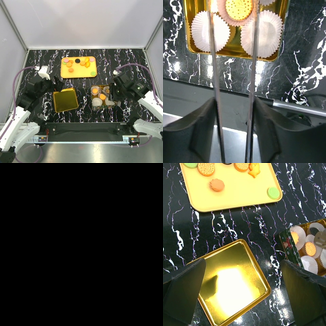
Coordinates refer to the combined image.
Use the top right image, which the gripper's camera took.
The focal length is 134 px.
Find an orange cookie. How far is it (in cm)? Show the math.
Location: (238, 8)
Edges: (226, 10), (251, 10)
Size in pixels = 251 − 226 = 25 px
Real size ≈ 4.5 cm
Distance = focal length × real size / size in pixels = 134 × 4.5 / 25 = 24.1 cm
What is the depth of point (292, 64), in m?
0.278
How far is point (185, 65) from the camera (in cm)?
33.1
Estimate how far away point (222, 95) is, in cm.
34.8
